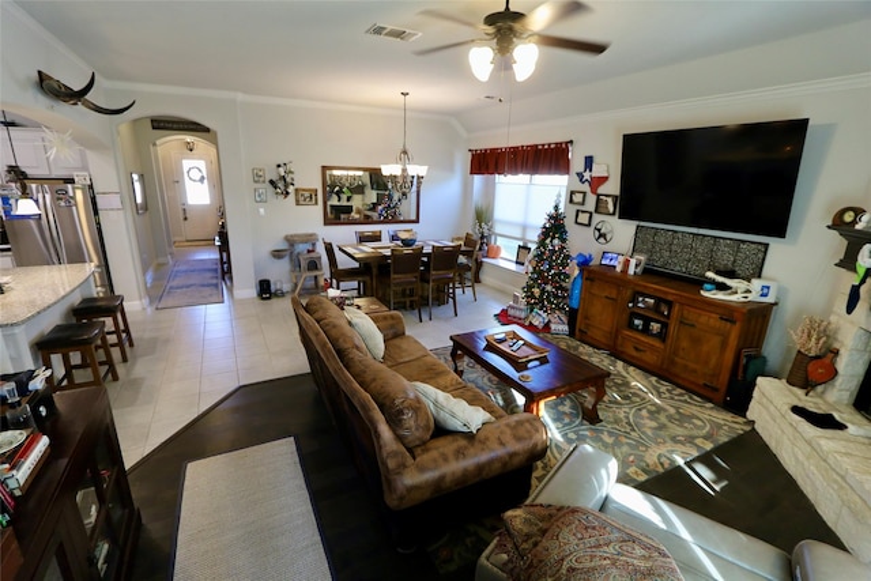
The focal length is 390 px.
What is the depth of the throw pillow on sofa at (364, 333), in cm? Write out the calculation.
Edge pixels: (345, 306), (382, 360)
Real size: about 47.1 cm
Size in the image = sqrt((382 - 345)^2 + (360 - 306)^2) = 65 px
Distance = focal length * real size / size in the image = 390 * 47.1 / 65 = 282.6 cm
